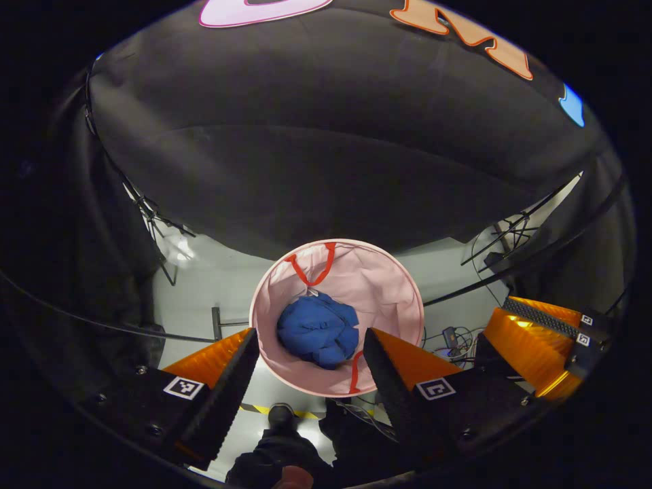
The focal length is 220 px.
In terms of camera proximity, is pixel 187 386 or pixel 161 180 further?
pixel 161 180

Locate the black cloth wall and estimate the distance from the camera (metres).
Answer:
[313,156], 0.439 metres

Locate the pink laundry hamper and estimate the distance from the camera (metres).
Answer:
(384, 284), 0.519 metres

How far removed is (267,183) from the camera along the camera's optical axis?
0.513m

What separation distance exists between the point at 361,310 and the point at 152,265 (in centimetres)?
89.1

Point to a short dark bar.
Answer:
(215, 322)

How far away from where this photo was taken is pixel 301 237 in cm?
76.7

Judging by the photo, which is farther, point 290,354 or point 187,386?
point 290,354

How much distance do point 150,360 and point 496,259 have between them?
1.717m

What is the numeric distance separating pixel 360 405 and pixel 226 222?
0.897m

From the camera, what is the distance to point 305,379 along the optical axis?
35.5 centimetres

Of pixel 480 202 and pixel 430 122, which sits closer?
pixel 430 122

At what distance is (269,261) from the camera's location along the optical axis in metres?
0.945

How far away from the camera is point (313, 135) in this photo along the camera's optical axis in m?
0.387

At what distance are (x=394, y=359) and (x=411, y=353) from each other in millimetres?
13

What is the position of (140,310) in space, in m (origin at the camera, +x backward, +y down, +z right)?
(-0.596, 0.296, -0.737)

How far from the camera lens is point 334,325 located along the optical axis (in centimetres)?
61.8

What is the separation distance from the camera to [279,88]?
0.284 metres

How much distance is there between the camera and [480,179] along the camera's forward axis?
0.395 metres

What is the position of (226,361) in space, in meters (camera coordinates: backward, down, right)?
(-0.094, 0.073, -0.054)

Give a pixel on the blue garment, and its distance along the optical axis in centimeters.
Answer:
[318, 329], 60.3 centimeters
